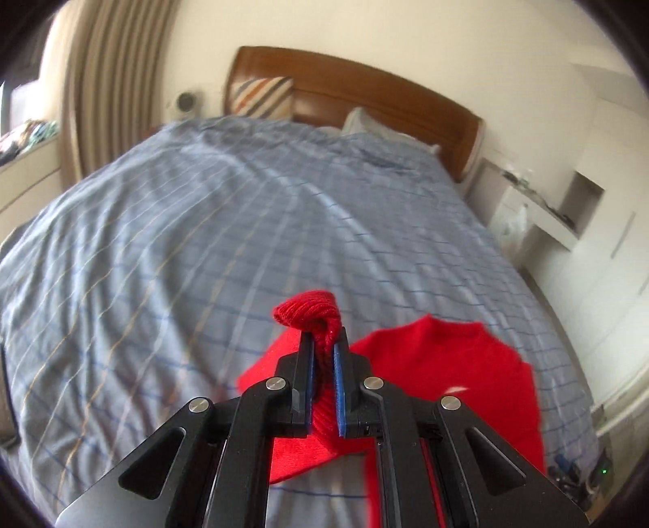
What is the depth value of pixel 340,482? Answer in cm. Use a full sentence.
The camera is separated from pixel 340,482 by 18.7 cm.

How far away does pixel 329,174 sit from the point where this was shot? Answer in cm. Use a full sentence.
The camera sees pixel 329,174 at a depth of 85.0 cm.

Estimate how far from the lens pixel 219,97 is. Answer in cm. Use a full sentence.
The estimated depth of pixel 219,97 from the camera is 141.7 cm.

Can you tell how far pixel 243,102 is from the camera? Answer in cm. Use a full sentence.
Pixel 243,102 sits 124.0 cm from the camera.

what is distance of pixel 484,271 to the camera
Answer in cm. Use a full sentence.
From the viewpoint of this photo, pixel 484,271 is 61.8 cm away.

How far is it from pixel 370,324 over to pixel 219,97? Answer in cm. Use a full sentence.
Measured in 3D, the distance from pixel 370,324 to pixel 219,97 is 189.6 cm.

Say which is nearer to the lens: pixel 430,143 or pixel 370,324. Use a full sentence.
Out of pixel 430,143 and pixel 370,324, closest to the camera is pixel 370,324.

